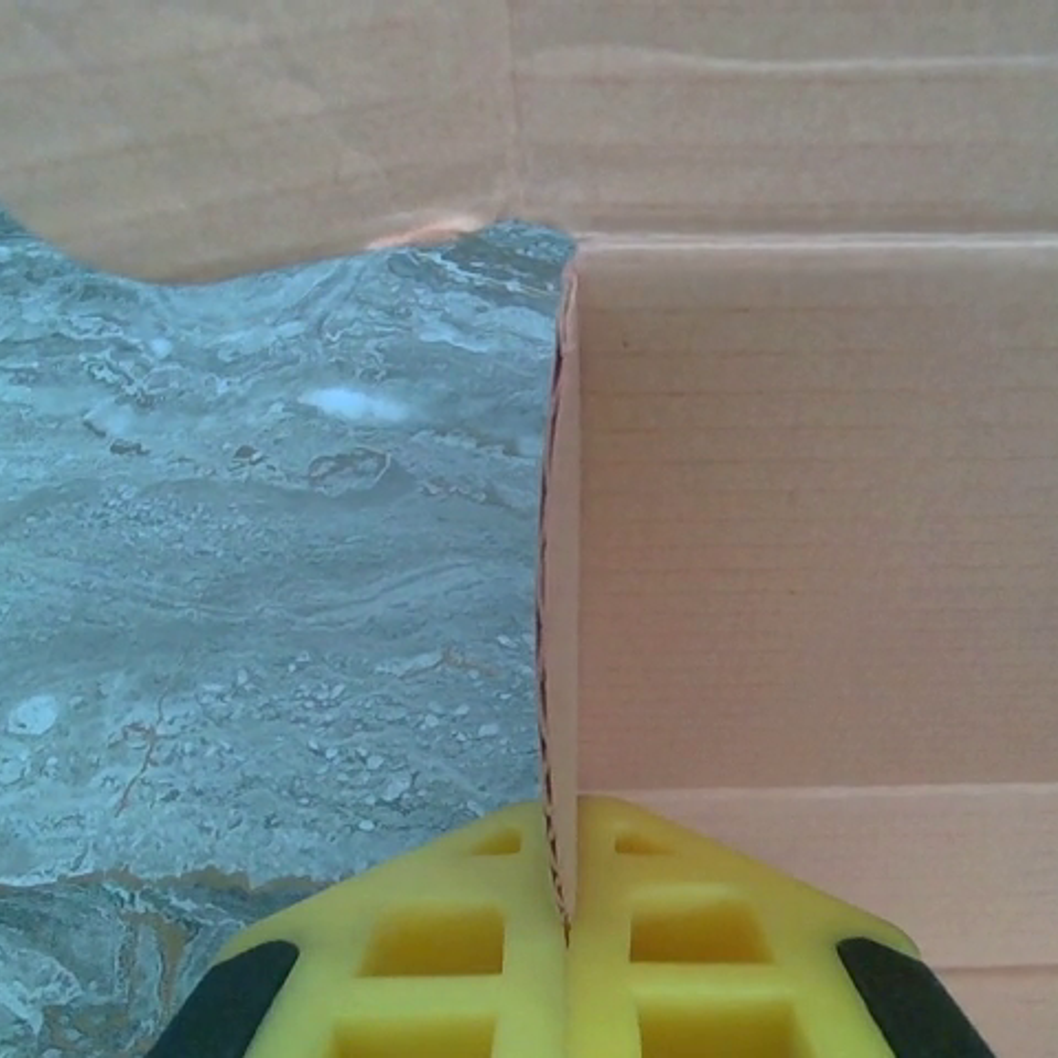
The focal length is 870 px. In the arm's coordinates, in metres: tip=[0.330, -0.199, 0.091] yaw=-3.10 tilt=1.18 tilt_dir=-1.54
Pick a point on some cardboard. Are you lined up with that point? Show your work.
Cardboard: pixel (893, 563)
Spot straight below the gripper: (548, 1024)
Gap right in the image ≈ 0.037 m
Gap up in the image ≈ 0.026 m
Image right, in the arm's axes = (cos(yaw), sin(yaw)) = (cos(-3.10), sin(-3.10)) = (-0.999, -0.042)
Image up, in the arm's axes = (-sin(yaw), cos(yaw)) = (0.042, -0.999)
Move = gap right * image right + gap up * image up = 0.037 * (-0.999, -0.042) + 0.026 * (0.042, -0.999) = (-0.036, -0.028) m
New position = tip + move = (0.330, -0.199) + (-0.036, -0.028) = (0.294, -0.227) m
Distance to move = sqrt((-0.036)^2 + (-0.028)^2) = 0.046 m
Lined up (within 0.02 m)? 0.046 >= 0.02, so no
